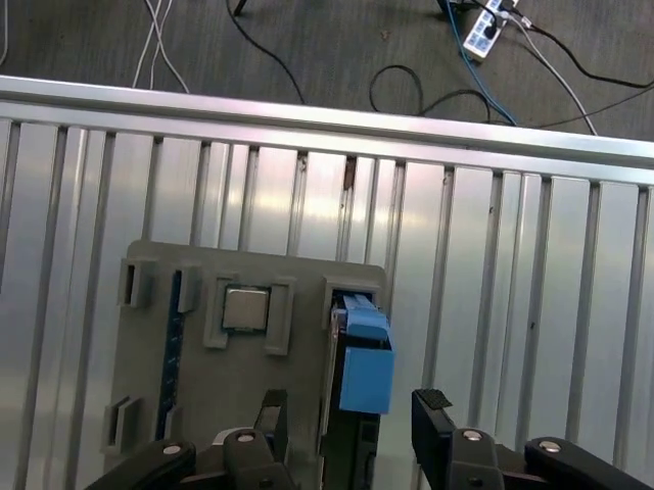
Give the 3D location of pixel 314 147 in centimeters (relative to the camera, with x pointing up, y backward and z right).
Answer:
(8.3, -33.0, -0.8)

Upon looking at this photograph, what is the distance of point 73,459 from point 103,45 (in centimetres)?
125.1

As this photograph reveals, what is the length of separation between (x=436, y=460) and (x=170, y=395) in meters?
0.247

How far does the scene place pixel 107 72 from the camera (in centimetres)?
119.1

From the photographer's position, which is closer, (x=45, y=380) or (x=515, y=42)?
(x=45, y=380)

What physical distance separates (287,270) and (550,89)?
3.937 feet

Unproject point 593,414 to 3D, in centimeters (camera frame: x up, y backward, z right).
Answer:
(-13.3, -32.2, 21.6)

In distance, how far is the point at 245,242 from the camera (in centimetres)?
33.2

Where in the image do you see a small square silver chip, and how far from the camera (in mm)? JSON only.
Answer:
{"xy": [246, 309], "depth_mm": 309}

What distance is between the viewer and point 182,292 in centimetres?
29.7

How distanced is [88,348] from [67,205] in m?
0.119

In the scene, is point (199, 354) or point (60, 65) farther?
point (60, 65)

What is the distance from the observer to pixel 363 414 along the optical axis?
17.0 cm

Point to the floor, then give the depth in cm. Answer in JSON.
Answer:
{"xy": [429, 61], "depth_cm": 117.4}

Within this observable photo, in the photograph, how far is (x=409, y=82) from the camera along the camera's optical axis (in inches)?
46.27

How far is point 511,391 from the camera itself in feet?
1.062

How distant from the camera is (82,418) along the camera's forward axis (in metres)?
0.329

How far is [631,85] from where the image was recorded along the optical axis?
117.3cm

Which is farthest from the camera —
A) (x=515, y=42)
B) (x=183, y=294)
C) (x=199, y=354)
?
(x=515, y=42)
